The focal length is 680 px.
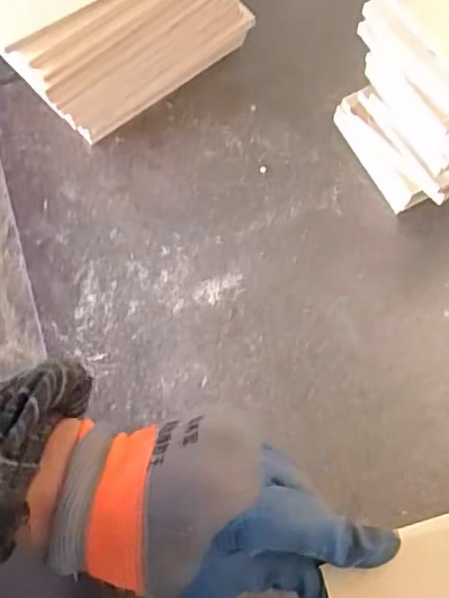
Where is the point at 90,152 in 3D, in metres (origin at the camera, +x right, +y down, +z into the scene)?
(-0.126, -0.140, 0.666)

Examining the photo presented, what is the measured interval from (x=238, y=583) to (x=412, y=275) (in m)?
0.355

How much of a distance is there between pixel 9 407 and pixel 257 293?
0.300m

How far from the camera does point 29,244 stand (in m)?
0.640

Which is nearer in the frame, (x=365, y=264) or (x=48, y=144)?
(x=365, y=264)

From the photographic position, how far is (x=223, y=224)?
0.624 meters

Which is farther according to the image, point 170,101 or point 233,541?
point 170,101

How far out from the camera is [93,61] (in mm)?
546

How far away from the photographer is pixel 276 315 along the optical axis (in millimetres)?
591

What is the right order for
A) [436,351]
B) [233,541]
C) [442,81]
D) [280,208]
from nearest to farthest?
[233,541] < [442,81] < [436,351] < [280,208]

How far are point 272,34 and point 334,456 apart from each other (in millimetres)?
422

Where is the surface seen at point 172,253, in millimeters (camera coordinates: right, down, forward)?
(-46, -41, 620)

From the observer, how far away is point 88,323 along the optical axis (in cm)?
60.2

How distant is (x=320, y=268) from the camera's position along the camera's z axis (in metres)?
0.602

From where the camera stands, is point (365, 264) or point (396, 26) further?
point (365, 264)

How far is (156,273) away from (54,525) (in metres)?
0.316

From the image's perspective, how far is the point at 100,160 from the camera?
665mm

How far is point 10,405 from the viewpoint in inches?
13.08

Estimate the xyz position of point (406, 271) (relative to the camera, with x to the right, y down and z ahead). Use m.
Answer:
(0.163, -0.024, 0.594)

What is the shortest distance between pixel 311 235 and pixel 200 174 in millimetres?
120

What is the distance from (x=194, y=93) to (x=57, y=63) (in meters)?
0.177

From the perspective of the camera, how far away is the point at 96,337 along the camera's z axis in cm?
59.7

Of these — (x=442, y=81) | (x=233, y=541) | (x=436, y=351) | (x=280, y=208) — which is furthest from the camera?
(x=280, y=208)
